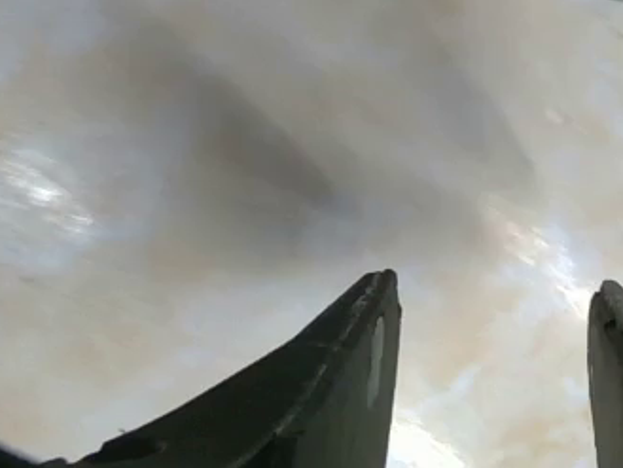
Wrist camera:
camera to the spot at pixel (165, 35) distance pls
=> Estimated at 0.133 metres.
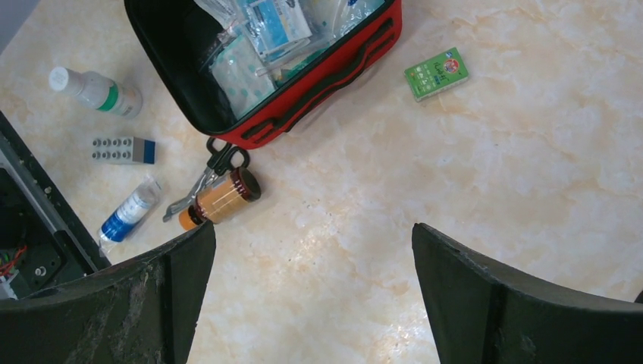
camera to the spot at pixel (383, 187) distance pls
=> Estimated at 0.371 metres.
